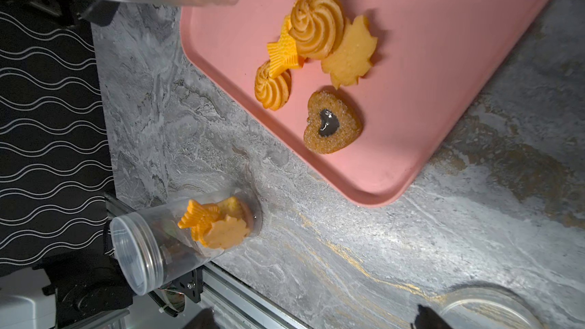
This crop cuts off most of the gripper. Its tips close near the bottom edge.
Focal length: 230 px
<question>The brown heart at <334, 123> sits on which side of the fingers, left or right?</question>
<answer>Right</answer>
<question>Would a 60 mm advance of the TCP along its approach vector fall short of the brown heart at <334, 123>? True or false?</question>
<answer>True</answer>
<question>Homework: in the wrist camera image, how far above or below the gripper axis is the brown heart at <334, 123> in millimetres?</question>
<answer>Up: 52 mm</answer>
